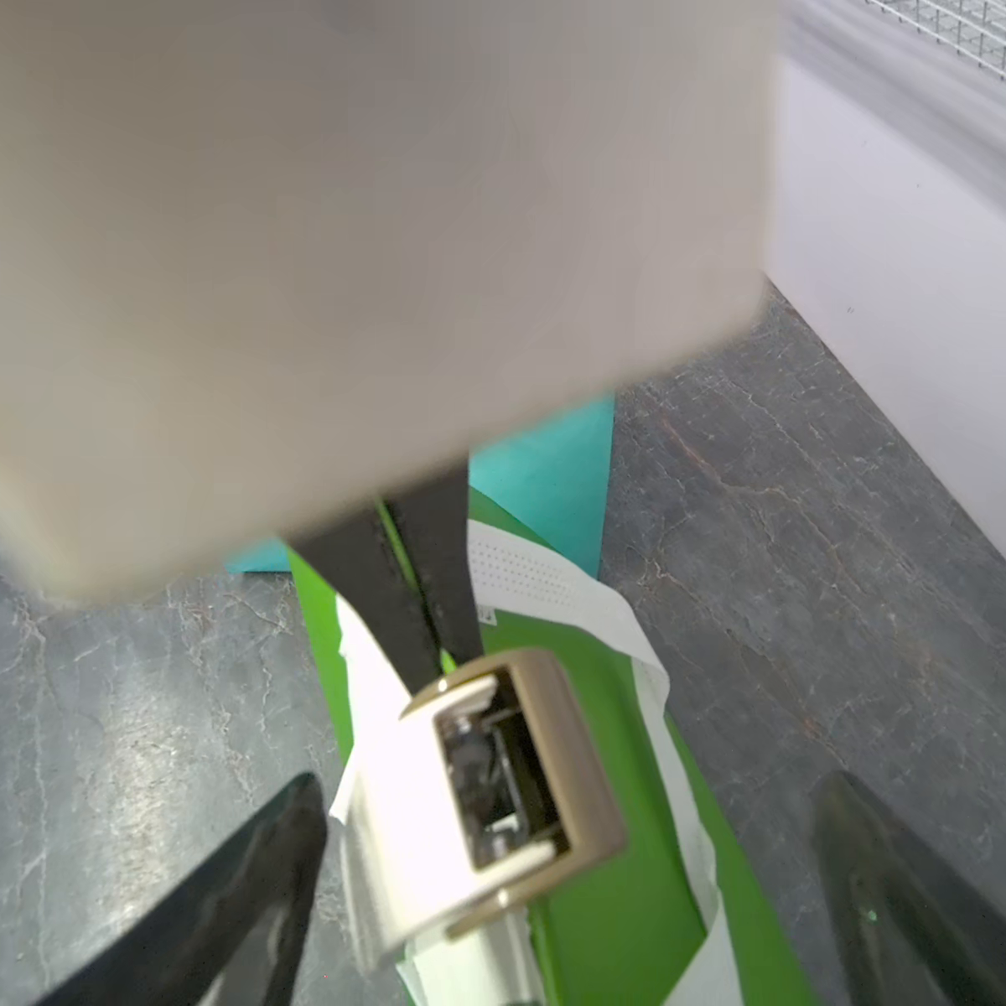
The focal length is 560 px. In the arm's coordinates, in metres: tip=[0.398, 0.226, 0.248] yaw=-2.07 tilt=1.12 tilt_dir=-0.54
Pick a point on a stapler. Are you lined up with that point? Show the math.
Stapler: pixel (506, 782)
Going straight down, the gripper lands at: (570, 811)
Offset right in the image ≈ -0.011 m
Offset up in the image ≈ -0.001 m
Image right, in the arm's axes = (cos(yaw), sin(yaw)) = (cos(-2.07), sin(-2.07)) = (-0.479, -0.878)
Image up, in the arm's axes = (-sin(yaw), cos(yaw)) = (0.878, -0.479)
Move = offset right × image right + offset up × image up = -0.011 × (-0.479, -0.878) + (-0.001) × (0.878, -0.479) = (0.004, 0.010) m
Goal = tip + move = (0.398, 0.226) + (0.004, 0.010) = (0.402, 0.236) m
Distance to move = √(0.004² + 0.010²) = 0.011 m
Lined up (within 0.02 m)? 0.011 < 0.02, so yes
